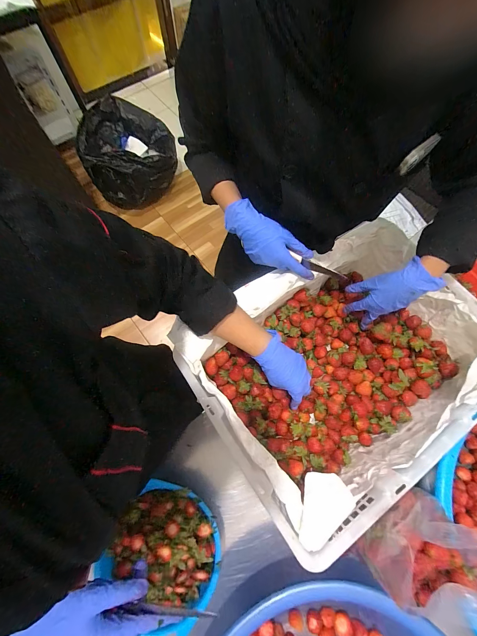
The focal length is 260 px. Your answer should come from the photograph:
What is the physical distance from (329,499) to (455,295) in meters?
0.398

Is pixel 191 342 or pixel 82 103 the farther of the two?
pixel 82 103

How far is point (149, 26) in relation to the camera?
184.5 cm

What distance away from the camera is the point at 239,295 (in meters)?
0.451

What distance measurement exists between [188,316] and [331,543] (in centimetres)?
35.2

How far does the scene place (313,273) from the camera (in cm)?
47.5

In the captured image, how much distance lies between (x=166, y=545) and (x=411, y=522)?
0.332 metres

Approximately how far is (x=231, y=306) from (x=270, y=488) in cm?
25.4

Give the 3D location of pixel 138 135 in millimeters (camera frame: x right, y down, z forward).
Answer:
(-520, -951, 1374)

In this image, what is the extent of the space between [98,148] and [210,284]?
53.29 inches

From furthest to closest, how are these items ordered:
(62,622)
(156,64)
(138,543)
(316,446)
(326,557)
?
(156,64) > (316,446) > (138,543) > (326,557) > (62,622)

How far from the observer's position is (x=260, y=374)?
51.4 cm

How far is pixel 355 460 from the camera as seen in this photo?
0.451 metres

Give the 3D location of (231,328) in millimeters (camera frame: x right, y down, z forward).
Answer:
(-11, 16, 390)

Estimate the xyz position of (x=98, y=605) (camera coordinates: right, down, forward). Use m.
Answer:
(-0.149, 0.305, 0.279)

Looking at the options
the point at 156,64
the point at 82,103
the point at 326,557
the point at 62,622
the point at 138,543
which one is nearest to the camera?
the point at 62,622

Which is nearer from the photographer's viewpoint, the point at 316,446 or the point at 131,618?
the point at 131,618

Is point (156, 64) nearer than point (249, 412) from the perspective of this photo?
No

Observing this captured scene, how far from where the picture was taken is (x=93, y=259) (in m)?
0.346

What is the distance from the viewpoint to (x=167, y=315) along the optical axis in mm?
388

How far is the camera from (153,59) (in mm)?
1992

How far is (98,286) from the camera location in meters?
0.363

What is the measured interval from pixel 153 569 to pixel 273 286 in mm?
467
